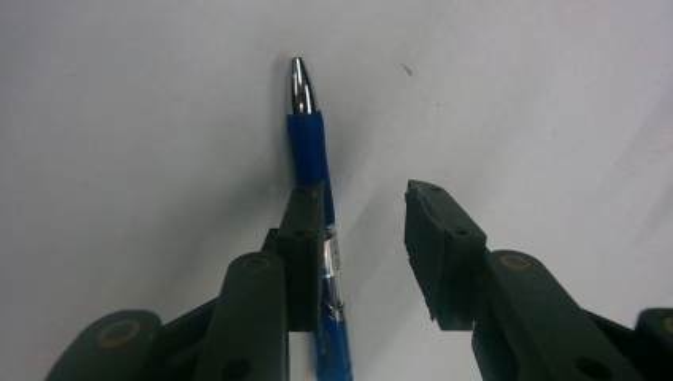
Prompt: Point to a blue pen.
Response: [310, 150]

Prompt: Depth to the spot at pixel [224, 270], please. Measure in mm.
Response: The spot at pixel [224, 270] sits 130 millimetres from the camera.

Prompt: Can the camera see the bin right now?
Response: No

